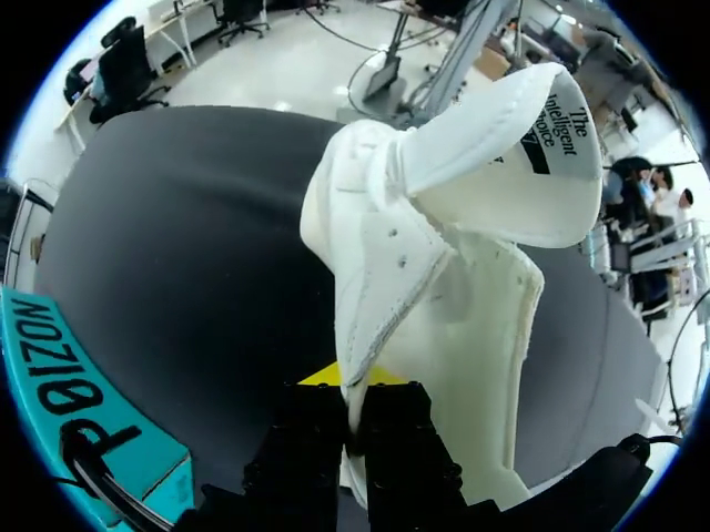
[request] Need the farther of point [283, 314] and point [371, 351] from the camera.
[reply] point [283, 314]
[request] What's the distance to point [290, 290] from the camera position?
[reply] 188 mm
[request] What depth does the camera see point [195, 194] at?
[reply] 197 mm
